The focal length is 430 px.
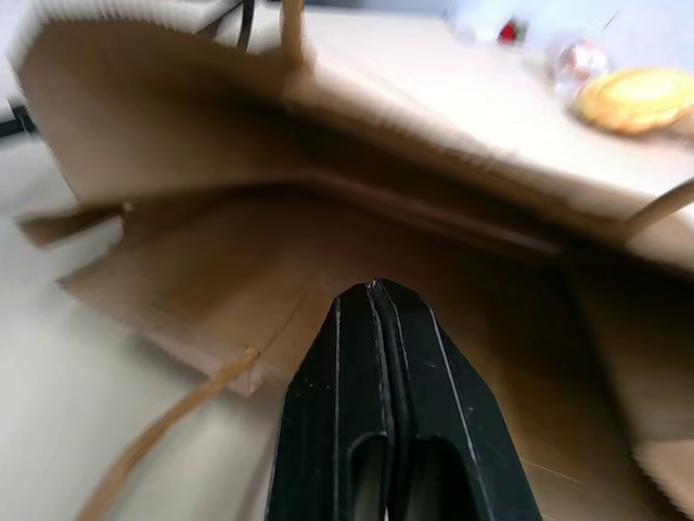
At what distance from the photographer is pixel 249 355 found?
0.356 ft

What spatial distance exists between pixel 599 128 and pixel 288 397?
1.630ft

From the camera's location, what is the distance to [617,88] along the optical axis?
419 millimetres

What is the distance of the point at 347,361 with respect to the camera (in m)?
0.065

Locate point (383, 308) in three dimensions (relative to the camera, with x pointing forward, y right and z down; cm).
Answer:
(7.6, 0.7, 0.9)

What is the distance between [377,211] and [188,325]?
0.364 ft

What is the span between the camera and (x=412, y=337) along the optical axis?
6.8 cm

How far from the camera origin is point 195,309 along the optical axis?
120mm

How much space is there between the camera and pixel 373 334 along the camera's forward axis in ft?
0.227

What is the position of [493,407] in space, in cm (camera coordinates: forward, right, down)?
(6.1, 2.2, 2.1)

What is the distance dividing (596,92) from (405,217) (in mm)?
355

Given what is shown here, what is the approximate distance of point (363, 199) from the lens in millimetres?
199

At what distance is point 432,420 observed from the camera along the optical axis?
0.187 feet

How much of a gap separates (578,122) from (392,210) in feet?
1.181

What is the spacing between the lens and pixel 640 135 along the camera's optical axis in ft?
1.448

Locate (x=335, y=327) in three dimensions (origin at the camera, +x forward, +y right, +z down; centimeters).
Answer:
(7.4, -0.1, 1.2)
